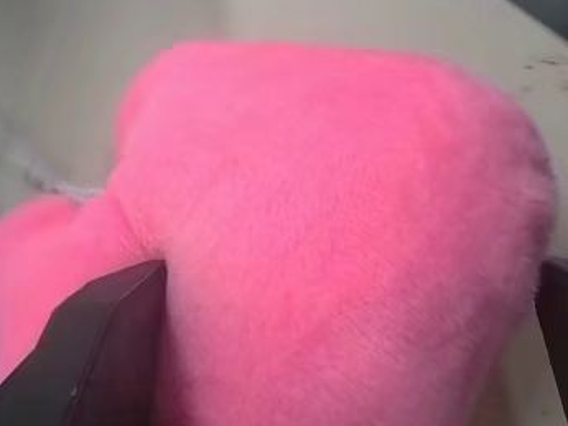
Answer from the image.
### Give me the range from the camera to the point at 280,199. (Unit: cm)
9.0 centimetres

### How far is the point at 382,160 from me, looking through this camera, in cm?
8.6 centimetres

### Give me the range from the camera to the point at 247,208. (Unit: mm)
92 millimetres

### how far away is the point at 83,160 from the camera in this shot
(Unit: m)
0.171 metres

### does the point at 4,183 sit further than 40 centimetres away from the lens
No

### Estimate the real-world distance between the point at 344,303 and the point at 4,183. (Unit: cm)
12.8 centimetres

